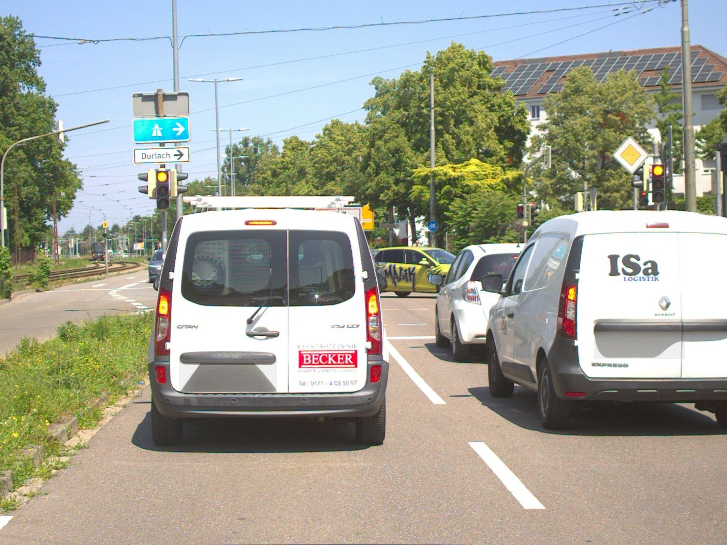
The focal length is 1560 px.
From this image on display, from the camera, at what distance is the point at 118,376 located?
15.5 m

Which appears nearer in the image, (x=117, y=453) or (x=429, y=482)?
(x=429, y=482)

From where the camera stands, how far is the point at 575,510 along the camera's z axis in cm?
895

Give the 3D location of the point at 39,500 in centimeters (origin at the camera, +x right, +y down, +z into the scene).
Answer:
(-192, 134, 919)

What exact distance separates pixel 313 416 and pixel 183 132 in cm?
2242

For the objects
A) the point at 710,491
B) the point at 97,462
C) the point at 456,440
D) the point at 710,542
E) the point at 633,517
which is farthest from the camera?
the point at 456,440

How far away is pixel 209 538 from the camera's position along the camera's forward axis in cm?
806

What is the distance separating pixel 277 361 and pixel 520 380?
464 cm

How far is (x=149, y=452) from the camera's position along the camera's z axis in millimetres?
11271

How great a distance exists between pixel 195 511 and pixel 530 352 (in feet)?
19.0

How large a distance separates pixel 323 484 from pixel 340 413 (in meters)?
1.31

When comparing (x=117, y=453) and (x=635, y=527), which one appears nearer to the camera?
(x=635, y=527)

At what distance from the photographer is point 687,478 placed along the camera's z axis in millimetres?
10208

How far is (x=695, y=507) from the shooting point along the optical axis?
9.09m

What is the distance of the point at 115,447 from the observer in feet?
38.1

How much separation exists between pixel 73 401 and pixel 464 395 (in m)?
4.54

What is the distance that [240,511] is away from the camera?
8889 millimetres

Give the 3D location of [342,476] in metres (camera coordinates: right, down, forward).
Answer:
(-0.13, 1.33, 10.20)

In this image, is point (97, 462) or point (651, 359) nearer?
point (97, 462)

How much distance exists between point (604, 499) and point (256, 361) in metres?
2.88

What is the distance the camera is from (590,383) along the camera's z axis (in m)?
12.1

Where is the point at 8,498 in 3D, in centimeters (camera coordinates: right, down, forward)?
(-206, 131, 901)

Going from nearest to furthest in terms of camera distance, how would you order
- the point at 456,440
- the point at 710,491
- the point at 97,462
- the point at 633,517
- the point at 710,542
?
the point at 710,542
the point at 633,517
the point at 710,491
the point at 97,462
the point at 456,440
